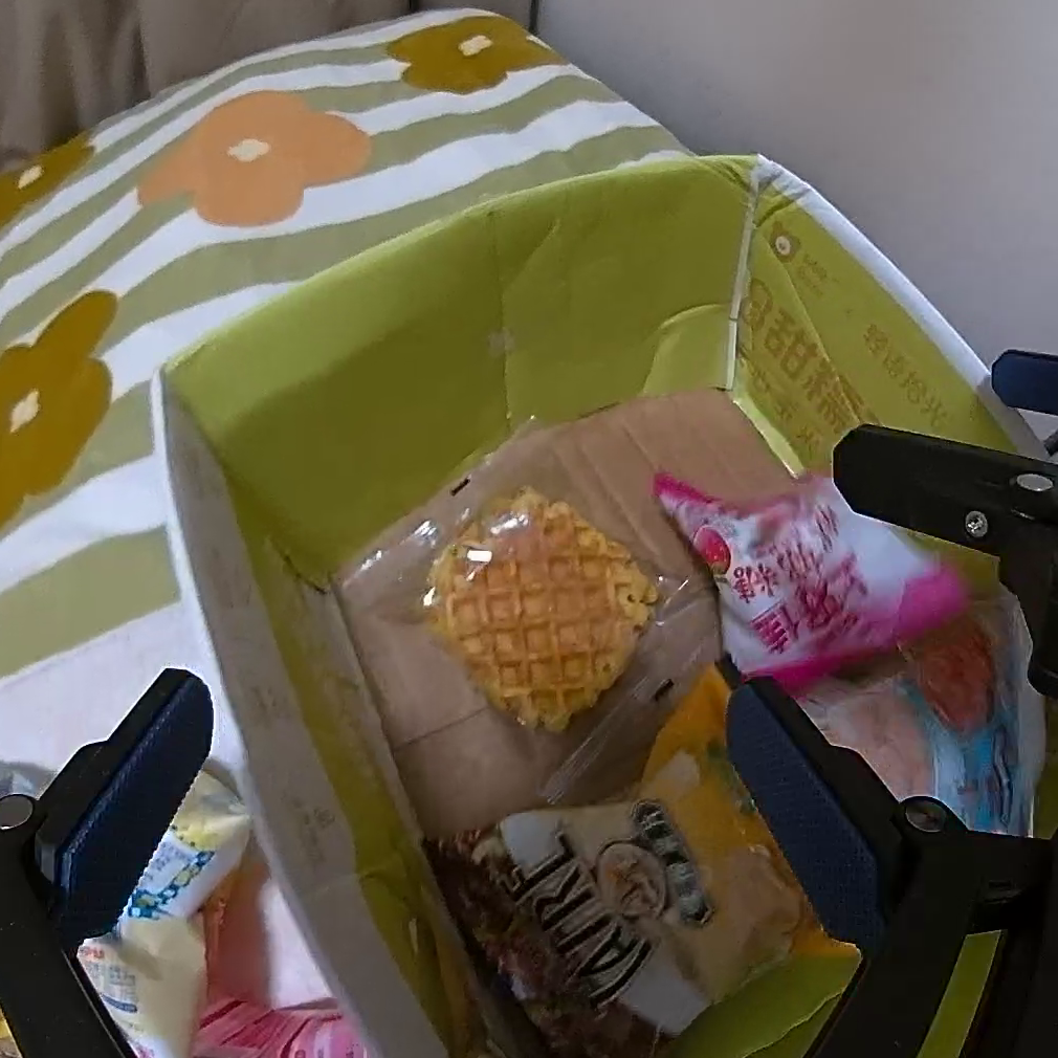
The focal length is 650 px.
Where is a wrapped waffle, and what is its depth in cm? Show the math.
Pixel: (538, 621)
Edges: (460, 532), (616, 680)
Size in the image = sqrt((616 - 460)^2 + (680 - 532)^2) = 215 px
Actual size: about 8.3 cm
Depth = focal length * actual size / size in the image = 650 * 8.3 / 215 = 25.1 cm
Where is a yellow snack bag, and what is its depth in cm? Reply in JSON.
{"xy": [638, 894], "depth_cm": 15.8}
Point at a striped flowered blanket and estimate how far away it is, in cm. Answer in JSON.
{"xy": [51, 276], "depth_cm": 62.6}
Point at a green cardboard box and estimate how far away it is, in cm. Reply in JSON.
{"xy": [471, 299], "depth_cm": 22.8}
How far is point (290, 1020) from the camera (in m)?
0.177
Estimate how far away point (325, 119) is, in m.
0.702
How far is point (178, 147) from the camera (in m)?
0.674
